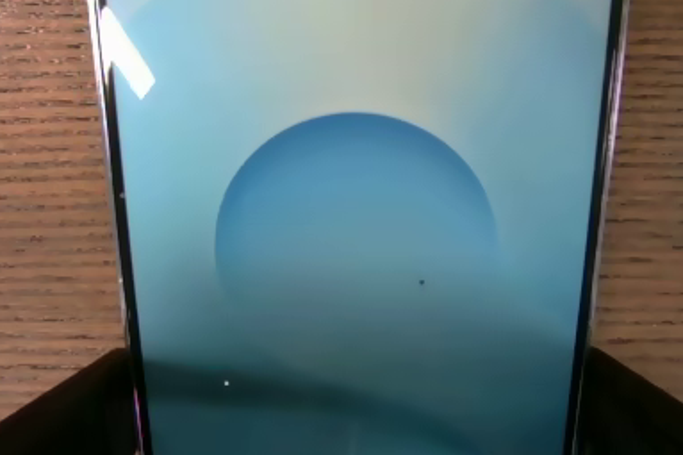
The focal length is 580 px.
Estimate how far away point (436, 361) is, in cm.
8.8
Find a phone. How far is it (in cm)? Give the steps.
Location: (361, 56)
Endpoints: (113, 199), (603, 199)
Size in pixels = 603 - 113 = 490 px
Actual size ~ 7.0 cm
Depth = focal length * actual size / size in pixels = 580 * 7.0 / 490 = 8.3 cm
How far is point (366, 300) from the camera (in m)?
0.085
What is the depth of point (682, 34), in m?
0.085
